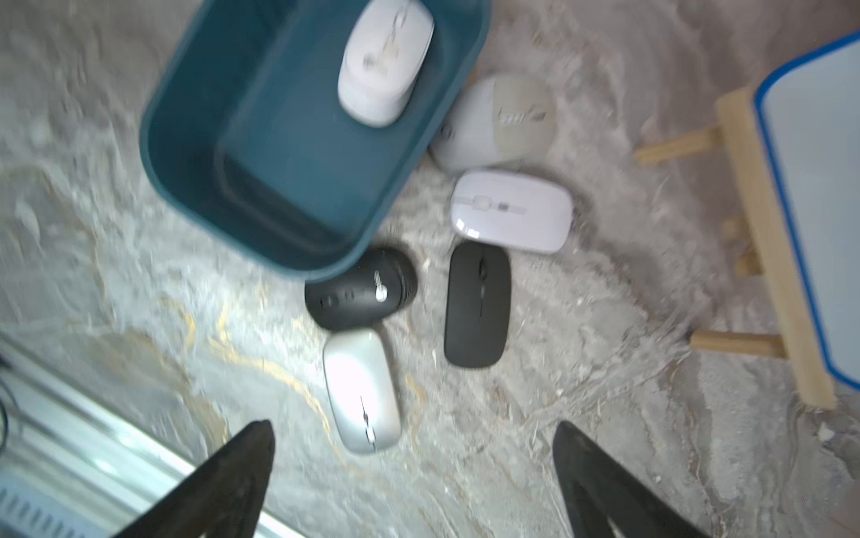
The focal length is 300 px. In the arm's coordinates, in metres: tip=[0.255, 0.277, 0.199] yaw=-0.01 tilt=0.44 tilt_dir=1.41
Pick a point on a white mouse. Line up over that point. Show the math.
White mouse: at (512, 210)
Spot straight below the gripper: (401, 315)
Offset right in the image ≈ 0.095 m
Offset up in the image ≈ 0.091 m
Image right, in the arm's axes = (cos(yaw), sin(yaw)) = (cos(-0.01), sin(-0.01)) = (1.000, -0.010)
Image up, in the arm's axes = (-sin(yaw), cos(yaw)) = (0.010, 1.000)
Move = offset right × image right + offset up × image up = 0.095 × (1.000, -0.010) + 0.091 × (0.010, 1.000) = (0.096, 0.090) m
Target = tip + move = (0.255, 0.277) + (0.096, 0.090) = (0.351, 0.367) m
Length of the move = √(0.096² + 0.090²) = 0.132 m
Lined up to begin with (within 0.02 m)? 0.132 ≥ 0.02, so no
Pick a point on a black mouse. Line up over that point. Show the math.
Black mouse: at (479, 275)
Spot straight below the gripper: (401, 315)
Offset right in the image ≈ 0.069 m
Offset up in the image ≈ 0.038 m
Image right, in the arm's axes = (cos(yaw), sin(yaw)) = (cos(-0.01), sin(-0.01)) = (1.000, -0.010)
Image up, in the arm's axes = (-sin(yaw), cos(yaw)) = (0.010, 1.000)
Move = offset right × image right + offset up × image up = 0.069 × (1.000, -0.010) + 0.038 × (0.010, 1.000) = (0.069, 0.037) m
Target = tip + move = (0.255, 0.277) + (0.069, 0.037) = (0.324, 0.314) m
Length of the move = √(0.069² + 0.037²) = 0.078 m
Lined up to begin with (within 0.02 m)? 0.078 ≥ 0.02, so no
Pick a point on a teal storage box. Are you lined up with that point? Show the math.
Teal storage box: at (258, 155)
Spot straight below the gripper: (401, 315)
Offset right in the image ≈ -0.123 m
Offset up in the image ≈ 0.132 m
Image right, in the arm's axes = (cos(yaw), sin(yaw)) = (cos(-0.01), sin(-0.01)) = (1.000, -0.010)
Image up, in the arm's axes = (-sin(yaw), cos(yaw)) = (0.010, 1.000)
Move = offset right × image right + offset up × image up = -0.123 × (1.000, -0.010) + 0.132 × (0.010, 1.000) = (-0.122, 0.133) m
Target = tip + move = (0.255, 0.277) + (-0.122, 0.133) = (0.133, 0.410) m
Length of the move = √((-0.122)² + 0.133²) = 0.180 m
Lined up (within 0.02 m)? 0.180 ≥ 0.02, so no
